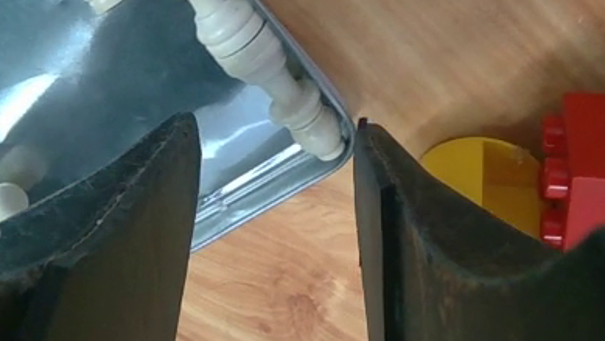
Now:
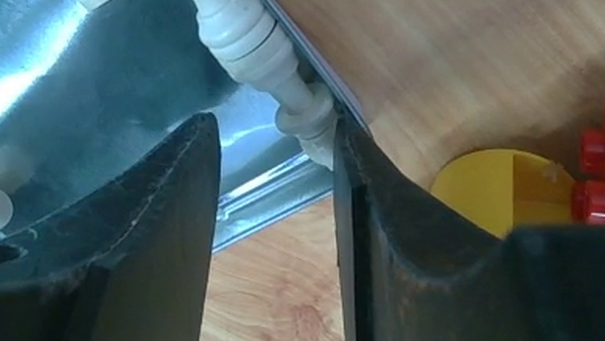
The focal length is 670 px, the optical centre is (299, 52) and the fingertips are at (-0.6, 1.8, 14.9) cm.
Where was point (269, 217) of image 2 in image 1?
[261, 207]
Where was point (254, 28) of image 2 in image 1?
[244, 27]
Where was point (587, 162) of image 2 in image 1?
[547, 144]
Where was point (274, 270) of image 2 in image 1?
[270, 260]
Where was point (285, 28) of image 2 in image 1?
[273, 28]
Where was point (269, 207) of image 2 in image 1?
[264, 198]
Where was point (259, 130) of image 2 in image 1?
[259, 124]
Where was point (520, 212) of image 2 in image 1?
[490, 194]
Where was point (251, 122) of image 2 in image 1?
[247, 116]
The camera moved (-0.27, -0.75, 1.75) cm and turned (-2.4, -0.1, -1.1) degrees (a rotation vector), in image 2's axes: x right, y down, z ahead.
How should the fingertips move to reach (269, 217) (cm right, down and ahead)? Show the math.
In image 1: (261, 207)
Lens distortion: small
Without the rotation = (261, 207) rotated by (2.4, 0.1, 1.1) degrees = (260, 177)
Disparity in y = 177 − 217 = -40 px
Pixels from centre = 177 − 52 = 125 px
Depth = (focal length × move down − pixels from centre × move ahead) ÷ disparity = (670 × (-0.75) − 125 × 1.75) ÷ (-40) = (-502.5 − 218.75) ÷ (-40) = -721.25 ÷ (-40) = 18.0 cm
Right of the camera = (x − centre x) × depth ÷ focal length = (269 − 299) × 18.0 ÷ 670 = -0.8 cm
Down from the camera = (y − centre y) × depth ÷ focal length = (217 − 52) × 18.0 ÷ 670 = 4.4 cm
From the fingertips = (right, down, depth) − fingertips = (-0.8, 4.4, 18.0) − (-0.6, 1.8, 14.9) = (-0.2, 2.6, 3.1) cm
If I closed now, would that point be between the fingertips? no
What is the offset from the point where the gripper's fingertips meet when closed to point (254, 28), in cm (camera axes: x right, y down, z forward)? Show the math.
In image 1: (244, 27)
Lens distortion: small
Without the rotation = (244, 27) rotated by (2.4, 0.1, 1.1) degrees = (246, -2)
Disparity in y = -2 − 28 = -30 px
Pixels from centre = -2 − 52 = -54 px
Depth = (focal length × move down − pixels from centre × move ahead) ÷ disparity = (670 × (-0.75) − (-54) × 1.75) ÷ (-30) = (-502.5 − (-94.5)) ÷ (-30) = -408 ÷ (-30) = 13.6 cm
Right of the camera = (x − centre x) × depth ÷ focal length = (254 − 299) × 13.6 ÷ 670 = -0.9 cm
Down from the camera = (y − centre y) × depth ÷ focal length = (28 − 52) × 13.6 ÷ 670 = -0.5 cm
From the fingertips = (right, down, depth) − fingertips = (-0.9, -0.5, 13.6) − (-0.6, 1.8, 14.9) = (-0.3, -2.3, -1.3) cm
If I closed now, would that point be between the fingertips? no
